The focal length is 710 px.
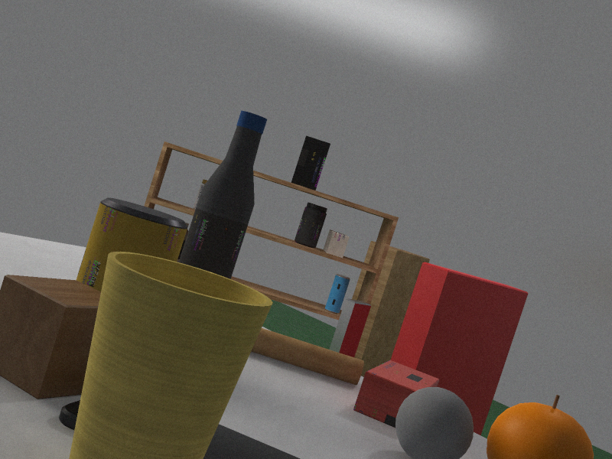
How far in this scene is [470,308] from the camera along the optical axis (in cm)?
193.4

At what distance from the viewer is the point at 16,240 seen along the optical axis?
89.4 centimetres

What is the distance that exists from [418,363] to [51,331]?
4.841 ft

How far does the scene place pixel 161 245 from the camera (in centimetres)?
56.8

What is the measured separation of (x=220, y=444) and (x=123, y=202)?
259 millimetres

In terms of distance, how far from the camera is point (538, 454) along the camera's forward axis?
0.49 m

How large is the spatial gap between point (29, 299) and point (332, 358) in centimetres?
33.9

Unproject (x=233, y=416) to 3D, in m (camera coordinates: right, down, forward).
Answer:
(-0.050, 0.130, 0.492)

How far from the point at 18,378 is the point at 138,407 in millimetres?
159

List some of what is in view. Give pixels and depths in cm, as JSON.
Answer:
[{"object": "box", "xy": [389, 390], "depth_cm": 59.7}, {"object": "bottle", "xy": [226, 203], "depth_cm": 75.3}, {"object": "ball", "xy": [434, 424], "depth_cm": 49.6}, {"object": "cube", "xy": [46, 333], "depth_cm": 41.3}]

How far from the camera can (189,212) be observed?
94.08 inches

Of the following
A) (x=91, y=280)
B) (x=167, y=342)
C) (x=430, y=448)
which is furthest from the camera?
(x=91, y=280)

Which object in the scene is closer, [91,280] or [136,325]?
[136,325]

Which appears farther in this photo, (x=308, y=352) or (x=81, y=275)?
(x=308, y=352)

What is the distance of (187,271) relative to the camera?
1.188 ft

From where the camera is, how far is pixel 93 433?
0.996 ft

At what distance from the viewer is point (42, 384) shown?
41.0cm

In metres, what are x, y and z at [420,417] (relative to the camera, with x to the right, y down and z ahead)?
(0.081, 0.133, 0.502)
